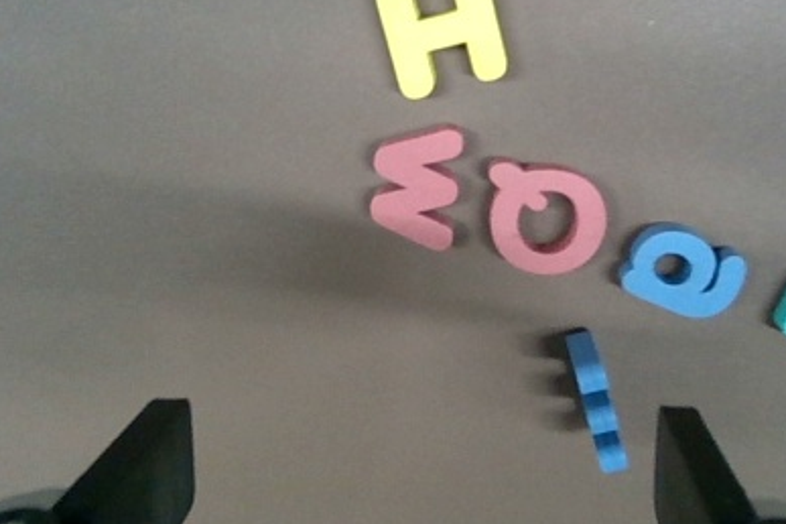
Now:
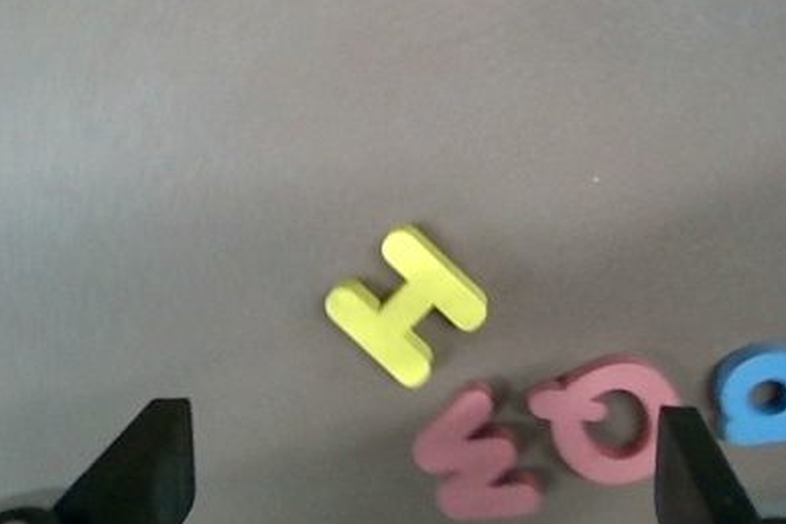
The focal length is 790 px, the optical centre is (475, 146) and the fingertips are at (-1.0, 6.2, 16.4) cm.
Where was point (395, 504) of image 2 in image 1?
[335, 184]
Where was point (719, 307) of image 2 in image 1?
[677, 181]
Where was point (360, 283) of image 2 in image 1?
out of view
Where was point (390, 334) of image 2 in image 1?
[416, 46]
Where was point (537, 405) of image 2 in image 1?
[495, 172]
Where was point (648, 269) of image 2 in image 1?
[644, 118]
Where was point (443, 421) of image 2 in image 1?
[415, 142]
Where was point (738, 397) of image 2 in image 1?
[649, 255]
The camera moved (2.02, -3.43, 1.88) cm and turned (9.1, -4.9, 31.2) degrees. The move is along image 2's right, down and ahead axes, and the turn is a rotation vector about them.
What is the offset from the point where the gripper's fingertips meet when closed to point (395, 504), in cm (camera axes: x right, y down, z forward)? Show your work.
In image 1: (335, 184)
Lens distortion: small
Without the rotation = (335, 184) rotated by (-9.1, 4.9, -31.2) degrees = (472, 356)
Shift in y = 356 - 504 = -148 px
Pixels from centre = 356 - 146 = 210 px
Depth = (focal length * move down - pixels from centre * move ahead) / shift = (790 * (-3.43) - 210 * 1.88) / (-148) = (-2709.7 - 394.8) / (-148) = -3104.5 / (-148) = 21.0 cm
Right of the camera = (x - centre x) * depth / focal length = (395 - 475) * 21.0 / 790 = -2.1 cm
Down from the camera = (y - centre y) * depth / focal length = (504 - 146) * 21.0 / 790 = 9.5 cm
Offset = (right, down, depth) - fingertips = (-2.1, 9.5, 21.0) - (-1.0, 6.2, 16.4) = (-1.1, 3.3, 4.6) cm
Between the fingers? no
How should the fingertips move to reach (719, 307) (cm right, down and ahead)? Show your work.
In image 1: (677, 181)
Lens distortion: small
Without the rotation = (677, 181) rotated by (-9.1, 4.9, -31.2) degrees = (772, 172)
Shift in y = 172 - 307 = -135 px
Pixels from centre = 172 - 146 = 26 px
Depth = (focal length * move down - pixels from centre * move ahead) / shift = (790 * (-3.43) - 26 * 1.88) / (-135) = (-2709.7 - 48.88) / (-135) = -2758.58 / (-135) = 20.4 cm
Right of the camera = (x - centre x) * depth / focal length = (719 - 475) * 20.4 / 790 = 6.3 cm
Down from the camera = (y - centre y) * depth / focal length = (307 - 146) * 20.4 / 790 = 4.2 cm
Offset = (right, down, depth) - fingertips = (6.3, 4.2, 20.4) - (-1.0, 6.2, 16.4) = (7.3, -2.0, 4.0) cm
Between the fingers? no
